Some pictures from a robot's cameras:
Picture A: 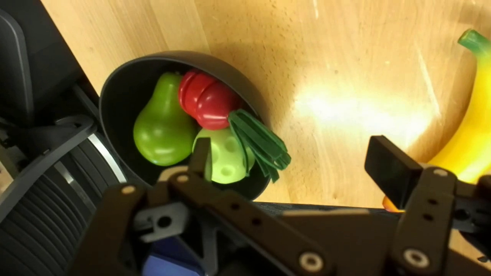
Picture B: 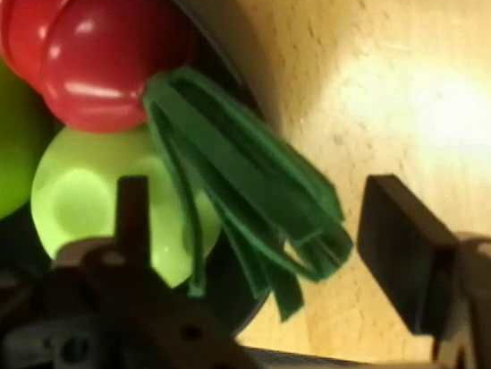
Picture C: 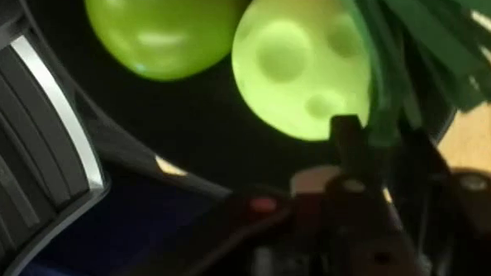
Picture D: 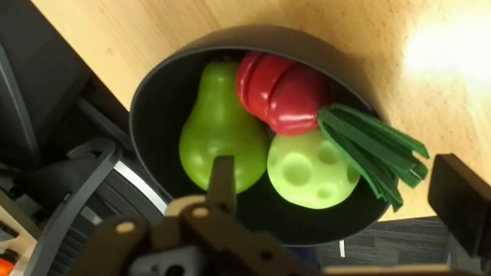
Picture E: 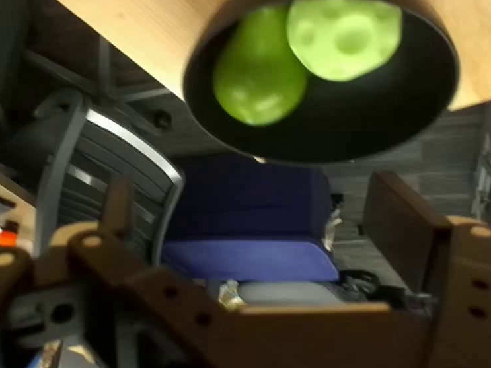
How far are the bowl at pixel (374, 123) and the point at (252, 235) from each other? 150.6 cm.
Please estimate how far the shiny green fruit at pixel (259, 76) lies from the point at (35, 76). 147.3 cm.
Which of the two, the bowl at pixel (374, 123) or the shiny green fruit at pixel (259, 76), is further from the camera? The bowl.
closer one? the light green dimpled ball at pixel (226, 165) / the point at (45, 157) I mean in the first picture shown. The light green dimpled ball at pixel (226, 165).
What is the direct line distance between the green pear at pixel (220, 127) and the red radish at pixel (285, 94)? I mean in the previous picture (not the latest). 5.8 cm.
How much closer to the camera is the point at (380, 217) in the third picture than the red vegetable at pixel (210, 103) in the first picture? 12.4 cm.
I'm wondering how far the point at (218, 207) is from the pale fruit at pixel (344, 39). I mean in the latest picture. 170.6 cm.
